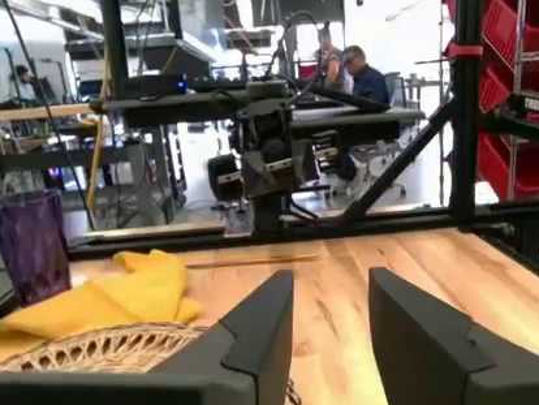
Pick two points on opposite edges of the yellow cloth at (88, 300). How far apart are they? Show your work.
True size ≈ 21.0 cm
Endpoints: (4, 318), (184, 281)
Size in the image = √((184 - 4)² + (318 - 281)²) = 184 px
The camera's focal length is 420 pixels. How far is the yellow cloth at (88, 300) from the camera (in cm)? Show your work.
Distance = focal length × true size / size in the image = 420 × 21.0 / 184 = 47.9 cm
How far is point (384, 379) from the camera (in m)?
0.092
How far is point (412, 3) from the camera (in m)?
4.454
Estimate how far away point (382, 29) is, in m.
4.576
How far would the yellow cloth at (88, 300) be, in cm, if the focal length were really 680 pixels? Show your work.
Distance = focal length × true size / size in the image = 680 × 21.0 / 184 = 77.6 cm
